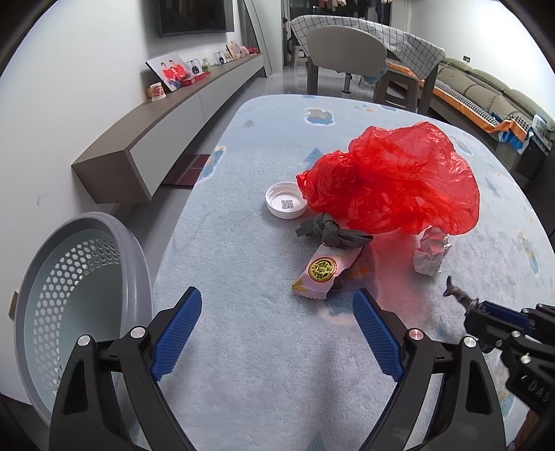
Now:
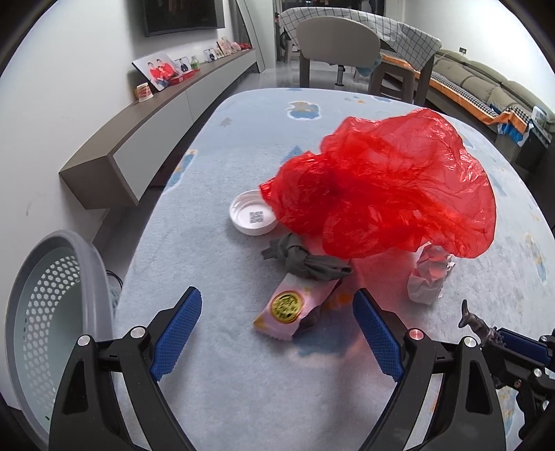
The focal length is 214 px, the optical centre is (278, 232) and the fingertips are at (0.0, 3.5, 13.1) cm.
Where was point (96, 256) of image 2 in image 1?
[133, 237]
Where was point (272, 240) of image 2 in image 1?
[303, 222]
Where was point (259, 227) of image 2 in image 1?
[291, 211]
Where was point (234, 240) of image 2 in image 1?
[269, 222]
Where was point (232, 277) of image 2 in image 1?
[270, 251]
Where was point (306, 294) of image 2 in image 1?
[338, 258]
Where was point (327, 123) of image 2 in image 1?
[339, 129]
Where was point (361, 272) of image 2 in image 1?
[375, 250]
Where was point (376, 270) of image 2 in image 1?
[387, 249]
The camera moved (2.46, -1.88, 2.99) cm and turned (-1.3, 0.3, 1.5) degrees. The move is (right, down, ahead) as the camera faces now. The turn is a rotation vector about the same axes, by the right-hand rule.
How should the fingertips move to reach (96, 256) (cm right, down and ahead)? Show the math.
In image 1: (133, 237)
Lens distortion: too large to triangulate
Estimated depth: about 14.1 cm
Right of the camera: about -16.6 cm
Down from the camera: about 2.2 cm
Offset = (right, down, depth) - fingertips = (-16.6, 2.2, 14.1) - (0.0, 3.5, 13.1) = (-16.6, -1.3, 1.0) cm
Between the fingers? no
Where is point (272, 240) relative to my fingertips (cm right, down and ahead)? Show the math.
In image 1: (303, 222)
Lens distortion: small
With the camera's turn undone = (303, 222) rotated by (1.3, -0.3, -1.5) degrees = (302, 216)
Shift in x = 302 - 272 = 30 px
Pixels from centre = 302 - 278 = 24 px
Depth = (focal length * move right - pixels from centre * move ahead) / shift = (214 * 2.46 - 24 * 2.99) / 30 = (526.44 - 71.76) / 30 = 454.68 / 30 = 15.2 cm
Right of the camera = (x - centre x) * depth / focal length = (272 - 278) * 15.2 / 214 = -0.4 cm
Down from the camera = (y - centre y) * depth / focal length = (240 - 232) * 15.2 / 214 = 0.6 cm
Offset = (right, down, depth) - fingertips = (-0.4, 0.6, 15.2) - (0.0, 3.5, 13.1) = (-0.4, -2.9, 2.1) cm
Between the fingers? no
